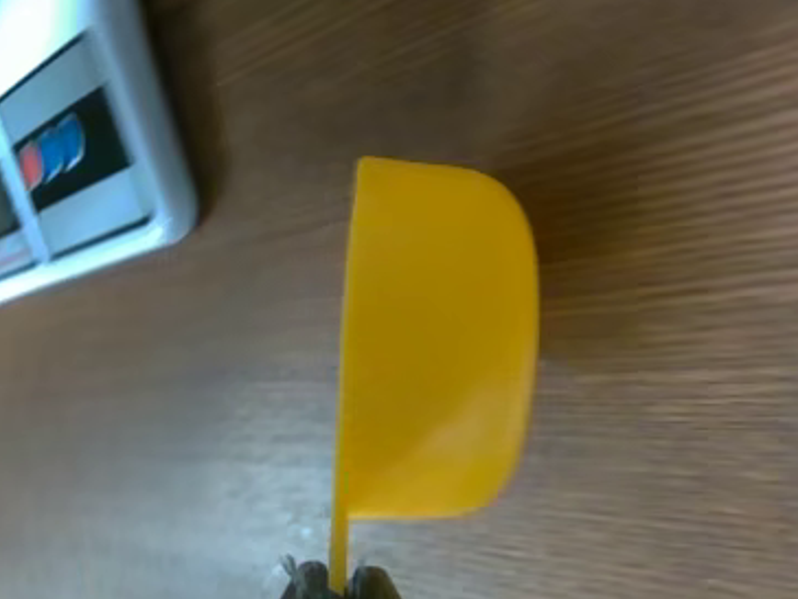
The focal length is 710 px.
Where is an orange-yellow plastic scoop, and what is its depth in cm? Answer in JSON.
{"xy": [441, 260], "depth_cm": 10.5}
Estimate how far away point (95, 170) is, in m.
0.218
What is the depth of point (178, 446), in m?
0.253
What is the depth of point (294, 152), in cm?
19.0
